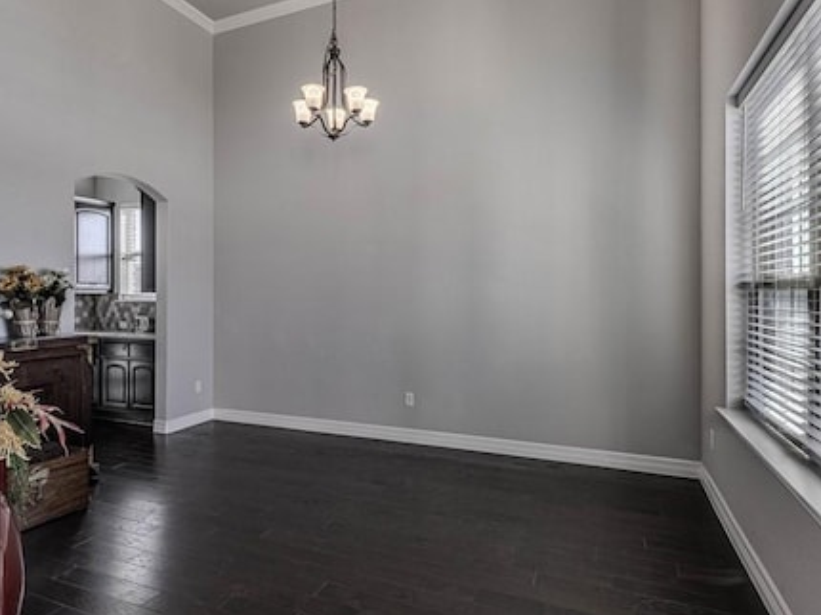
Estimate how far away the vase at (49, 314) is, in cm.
410.2
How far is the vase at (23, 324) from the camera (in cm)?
391.4
